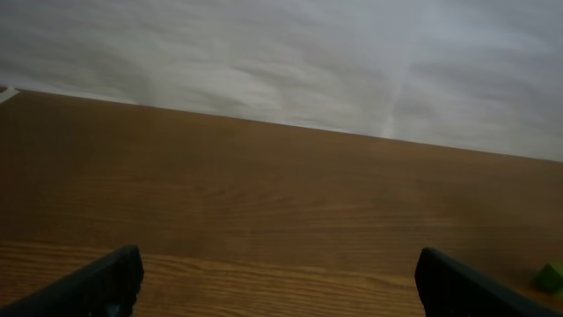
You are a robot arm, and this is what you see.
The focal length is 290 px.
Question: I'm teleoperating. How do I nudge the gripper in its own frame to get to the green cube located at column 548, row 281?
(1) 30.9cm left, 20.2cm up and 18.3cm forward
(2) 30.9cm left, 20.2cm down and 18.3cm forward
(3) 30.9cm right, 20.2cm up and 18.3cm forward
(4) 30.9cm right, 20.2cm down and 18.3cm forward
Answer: (4)

